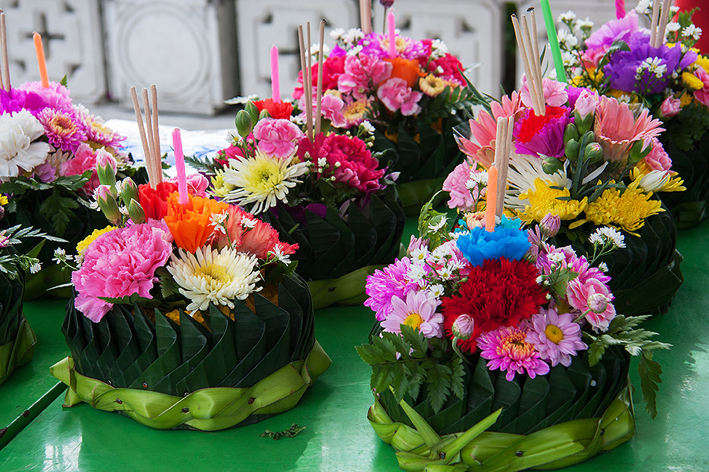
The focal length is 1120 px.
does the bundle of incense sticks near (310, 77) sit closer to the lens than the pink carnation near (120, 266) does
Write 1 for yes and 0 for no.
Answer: 0
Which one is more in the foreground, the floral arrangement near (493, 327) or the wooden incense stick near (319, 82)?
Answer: The floral arrangement
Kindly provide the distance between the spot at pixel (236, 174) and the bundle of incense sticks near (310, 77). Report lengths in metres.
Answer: 0.096 m
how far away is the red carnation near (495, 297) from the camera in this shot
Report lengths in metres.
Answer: 0.670 m
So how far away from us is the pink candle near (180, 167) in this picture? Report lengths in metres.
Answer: 0.743 m
